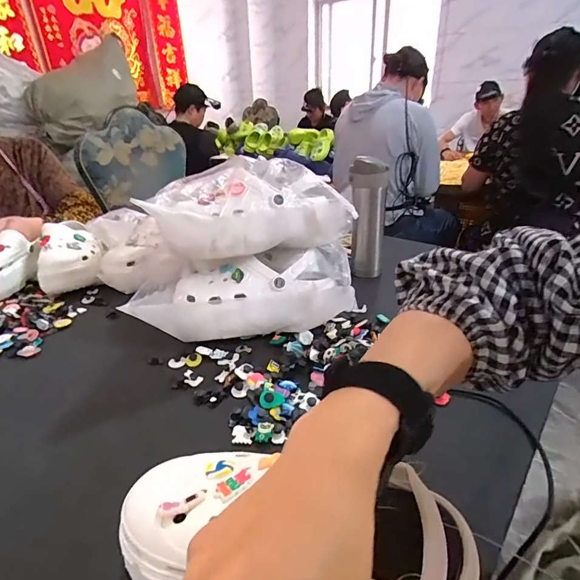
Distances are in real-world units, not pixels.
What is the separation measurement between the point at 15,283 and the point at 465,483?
79.1cm

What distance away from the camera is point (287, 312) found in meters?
0.568

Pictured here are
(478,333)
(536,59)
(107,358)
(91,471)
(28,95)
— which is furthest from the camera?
(28,95)

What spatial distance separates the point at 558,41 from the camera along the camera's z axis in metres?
1.327

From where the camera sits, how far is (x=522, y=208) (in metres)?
1.513

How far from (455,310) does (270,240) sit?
14.25 inches

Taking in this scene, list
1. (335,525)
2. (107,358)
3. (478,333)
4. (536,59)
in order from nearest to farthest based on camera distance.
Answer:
1. (335,525)
2. (478,333)
3. (107,358)
4. (536,59)

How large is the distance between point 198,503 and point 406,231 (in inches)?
57.25

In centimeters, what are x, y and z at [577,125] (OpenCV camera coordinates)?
(100.6, -57.3, 136.1)

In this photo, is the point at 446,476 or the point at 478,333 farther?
the point at 446,476

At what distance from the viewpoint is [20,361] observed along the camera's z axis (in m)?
0.581

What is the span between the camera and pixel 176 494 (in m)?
0.278

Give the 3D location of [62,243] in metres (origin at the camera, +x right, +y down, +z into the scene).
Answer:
(-0.442, -0.090, 0.755)

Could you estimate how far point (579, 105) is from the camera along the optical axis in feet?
4.537

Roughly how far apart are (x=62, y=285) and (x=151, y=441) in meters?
0.422

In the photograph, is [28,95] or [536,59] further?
[28,95]

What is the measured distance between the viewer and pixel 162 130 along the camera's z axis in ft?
4.988

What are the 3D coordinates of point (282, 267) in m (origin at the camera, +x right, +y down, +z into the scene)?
(-0.012, -0.036, 0.641)

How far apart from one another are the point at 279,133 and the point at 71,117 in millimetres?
1296

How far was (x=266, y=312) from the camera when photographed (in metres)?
0.566

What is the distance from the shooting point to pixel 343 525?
0.171 metres

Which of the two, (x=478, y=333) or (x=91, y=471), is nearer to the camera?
(x=478, y=333)

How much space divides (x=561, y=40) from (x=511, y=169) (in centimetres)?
43.0
